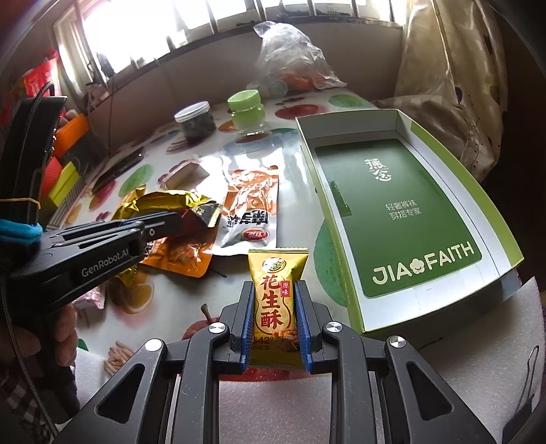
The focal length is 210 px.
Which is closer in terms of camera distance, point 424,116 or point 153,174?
point 153,174

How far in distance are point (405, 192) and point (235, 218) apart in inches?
6.45

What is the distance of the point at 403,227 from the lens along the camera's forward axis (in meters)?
0.15

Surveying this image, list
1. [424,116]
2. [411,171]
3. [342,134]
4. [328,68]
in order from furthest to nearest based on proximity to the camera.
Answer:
[424,116] → [328,68] → [342,134] → [411,171]

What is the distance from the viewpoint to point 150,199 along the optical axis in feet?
0.73

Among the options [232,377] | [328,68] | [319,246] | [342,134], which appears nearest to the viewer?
[232,377]

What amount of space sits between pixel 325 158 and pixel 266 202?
0.09 m

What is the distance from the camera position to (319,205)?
0.608 ft

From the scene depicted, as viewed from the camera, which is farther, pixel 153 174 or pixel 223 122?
pixel 223 122

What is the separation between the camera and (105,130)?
0.49 meters

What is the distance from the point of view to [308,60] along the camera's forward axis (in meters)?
0.33

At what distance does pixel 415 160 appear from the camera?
192 mm

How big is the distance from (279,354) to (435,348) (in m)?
0.10

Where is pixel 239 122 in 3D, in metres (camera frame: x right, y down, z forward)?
(-0.053, -0.177, 0.303)

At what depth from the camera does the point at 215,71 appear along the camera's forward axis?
45.3 centimetres

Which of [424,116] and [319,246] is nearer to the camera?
[319,246]

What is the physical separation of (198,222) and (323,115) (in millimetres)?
194

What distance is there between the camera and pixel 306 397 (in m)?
0.09

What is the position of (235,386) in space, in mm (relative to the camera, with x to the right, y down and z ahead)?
(-23, 96, 104)

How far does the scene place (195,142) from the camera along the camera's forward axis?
0.35 m

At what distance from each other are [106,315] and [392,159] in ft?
1.17

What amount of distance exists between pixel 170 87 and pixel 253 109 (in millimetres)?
410

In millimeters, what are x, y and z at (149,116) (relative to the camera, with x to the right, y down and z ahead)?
(-389, -369, 510)
